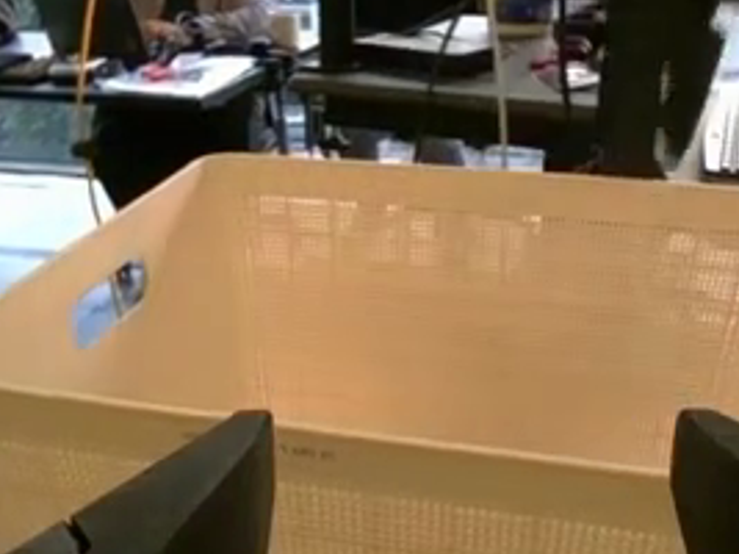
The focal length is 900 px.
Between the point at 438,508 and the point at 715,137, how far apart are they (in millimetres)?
909

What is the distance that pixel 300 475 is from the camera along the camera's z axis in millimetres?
246

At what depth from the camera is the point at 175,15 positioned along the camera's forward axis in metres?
2.487

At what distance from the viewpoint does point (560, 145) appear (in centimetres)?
104.3

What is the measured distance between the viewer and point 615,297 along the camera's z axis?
1.564 ft

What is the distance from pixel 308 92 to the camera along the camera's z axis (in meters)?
1.169

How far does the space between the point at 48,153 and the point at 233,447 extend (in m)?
3.845

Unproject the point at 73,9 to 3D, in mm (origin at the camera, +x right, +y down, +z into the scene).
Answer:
(-766, -690, 2336)

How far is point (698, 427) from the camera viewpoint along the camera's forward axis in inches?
3.90

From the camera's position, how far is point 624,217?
18.24 inches

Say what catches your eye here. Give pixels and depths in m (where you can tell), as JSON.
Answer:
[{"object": "table", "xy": [195, 81], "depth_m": 2.011}, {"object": "basket", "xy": [449, 350]}]

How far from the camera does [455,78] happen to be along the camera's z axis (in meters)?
1.109

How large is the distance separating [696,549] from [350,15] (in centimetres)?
113.7

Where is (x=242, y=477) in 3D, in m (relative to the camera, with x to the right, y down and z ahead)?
(-0.013, 0.020, 0.089)
